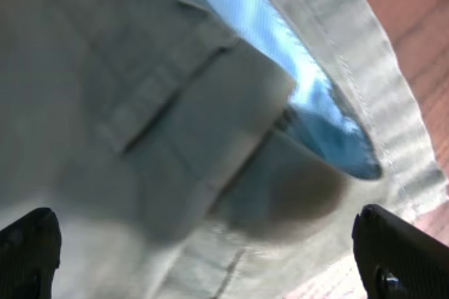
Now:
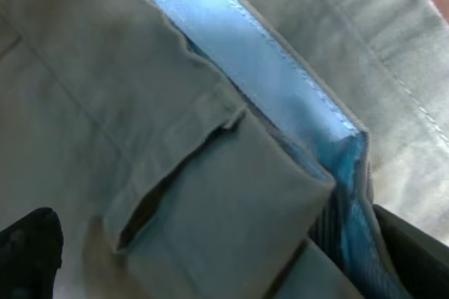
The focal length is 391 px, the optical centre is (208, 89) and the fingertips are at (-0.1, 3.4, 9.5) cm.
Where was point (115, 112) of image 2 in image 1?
[113, 36]
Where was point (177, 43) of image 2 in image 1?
out of view
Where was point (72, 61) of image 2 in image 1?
out of view
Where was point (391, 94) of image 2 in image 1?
[321, 44]
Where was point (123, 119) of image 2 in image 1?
[120, 42]
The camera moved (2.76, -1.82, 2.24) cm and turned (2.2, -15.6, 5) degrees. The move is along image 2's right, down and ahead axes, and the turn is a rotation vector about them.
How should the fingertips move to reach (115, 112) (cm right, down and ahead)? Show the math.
Same point in image 1: (113, 36)
Lens distortion: small
Without the rotation = (113, 36) rotated by (-2.2, 15.6, -5) degrees = (218, 56)
Disparity in x = 218 - 115 = 103 px
Pixels from centre = 218 - 208 = 10 px
Depth = (focal length · move right - pixels from centre · move ahead) / disparity = (391 · 2.76 - 10 · 2.24) / 103 = (1079.16 - 22.4) / 103 = 1056.76 / 103 = 10.3 cm
Right of the camera = (x - centre x) · depth / focal length = (115 - 208) · 10.3 / 391 = -2.4 cm
Down from the camera = (y - centre y) · depth / focal length = (112 - 89) · 10.3 / 391 = 0.6 cm
From the fingertips = (right, down, depth) - fingertips = (-2.4, 0.6, 10.3) - (-0.1, 3.4, 9.5) = (-2.3, -2.8, 0.8) cm
Is that point where the fingertips would close? no
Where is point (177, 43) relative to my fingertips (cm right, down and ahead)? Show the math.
Same point in image 1: out of view, so can't triangulate
Depth by eye ≈ 10.8 cm
Right of the camera = (x - centre x) · depth / focal length = (177 - 208) · 10.8 / 391 = -0.9 cm
Down from the camera = (y - centre y) · depth / focal length = (43 - 89) · 10.8 / 391 = -1.3 cm
From the fingertips = (right, down, depth) - fingertips = (-0.9, -1.3, 10.8) - (-0.1, 3.4, 9.5) = (-0.8, -4.7, 1.3) cm
Is that point where the fingertips would close? no
